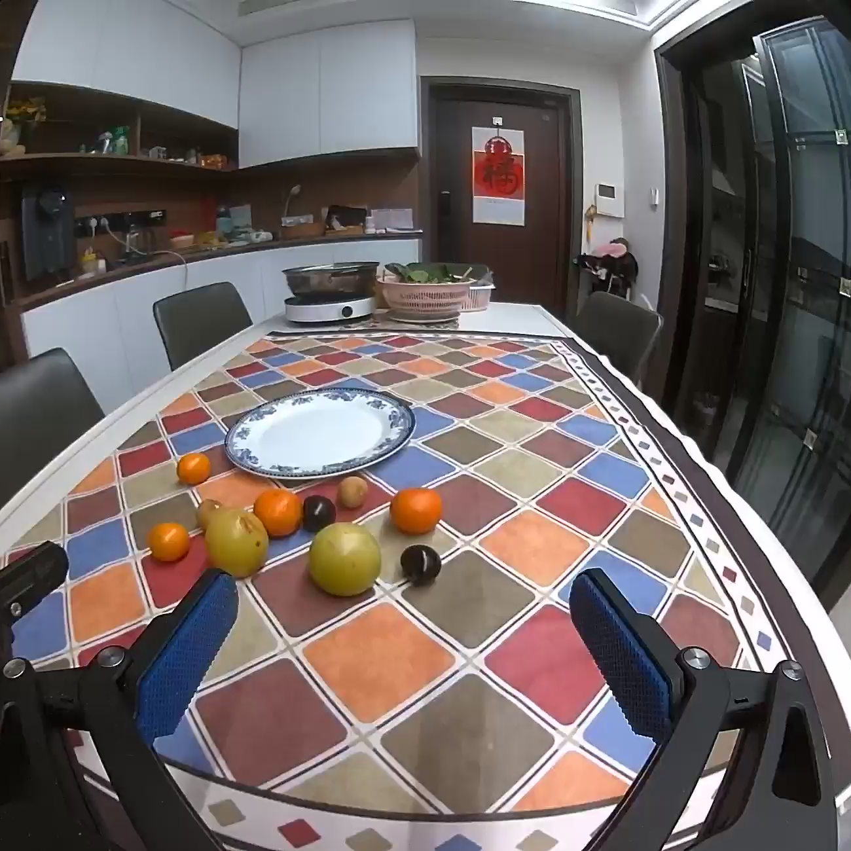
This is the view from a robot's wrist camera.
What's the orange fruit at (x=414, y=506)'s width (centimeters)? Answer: 3.9 centimeters
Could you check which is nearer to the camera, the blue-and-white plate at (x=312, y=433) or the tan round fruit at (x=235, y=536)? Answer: the tan round fruit
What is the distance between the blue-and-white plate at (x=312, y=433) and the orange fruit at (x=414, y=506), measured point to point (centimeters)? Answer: 20.9 centimeters
